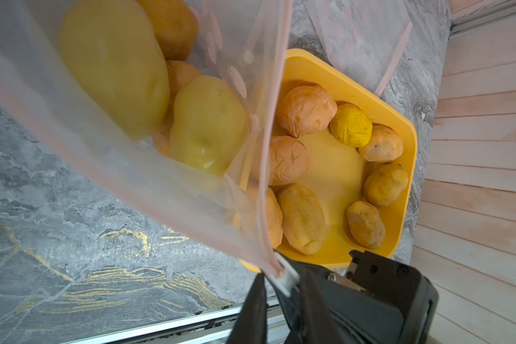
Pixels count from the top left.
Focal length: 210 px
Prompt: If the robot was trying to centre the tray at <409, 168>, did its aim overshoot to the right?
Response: no

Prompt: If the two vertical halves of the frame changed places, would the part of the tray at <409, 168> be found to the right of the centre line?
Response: no

